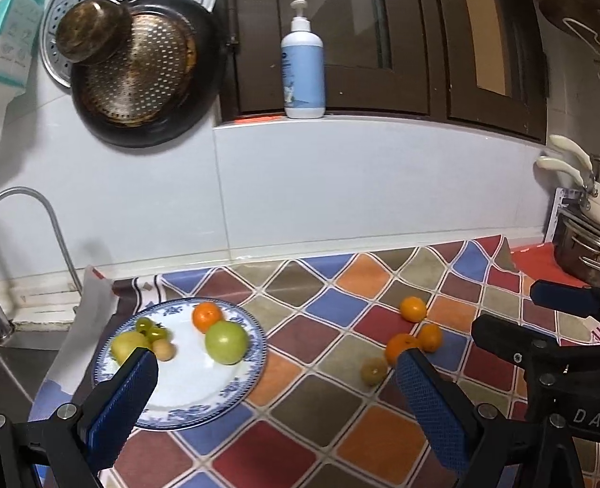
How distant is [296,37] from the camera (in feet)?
1.084

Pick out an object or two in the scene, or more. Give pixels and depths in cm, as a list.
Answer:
- blue-and-white plate (204, 396): 25.5 cm
- soap bottle (303, 69): 35.0 cm
- small olive fruit (373, 370): 26.5 cm
- green apple (226, 343): 28.5 cm

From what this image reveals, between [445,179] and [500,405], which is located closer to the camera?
[500,405]

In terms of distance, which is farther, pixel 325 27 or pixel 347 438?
pixel 325 27

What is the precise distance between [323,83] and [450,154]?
235 mm

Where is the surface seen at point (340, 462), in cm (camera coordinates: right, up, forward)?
(3.8, -18.1, 19.3)

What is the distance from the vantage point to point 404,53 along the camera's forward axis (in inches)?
16.09

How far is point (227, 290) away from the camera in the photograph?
1.378 feet

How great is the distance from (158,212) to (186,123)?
14.0cm

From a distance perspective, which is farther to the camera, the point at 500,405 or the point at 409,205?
the point at 409,205

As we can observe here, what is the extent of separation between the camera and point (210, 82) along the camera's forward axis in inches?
12.49

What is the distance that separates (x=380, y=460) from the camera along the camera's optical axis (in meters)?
0.190

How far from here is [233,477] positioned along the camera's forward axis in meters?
0.178

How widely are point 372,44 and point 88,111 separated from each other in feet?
1.486

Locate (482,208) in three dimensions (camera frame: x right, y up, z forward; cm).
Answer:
(35.3, 7.4, 48.0)

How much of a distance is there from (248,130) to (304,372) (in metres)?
0.311

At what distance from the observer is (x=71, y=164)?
0.331m

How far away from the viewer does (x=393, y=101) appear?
445 mm
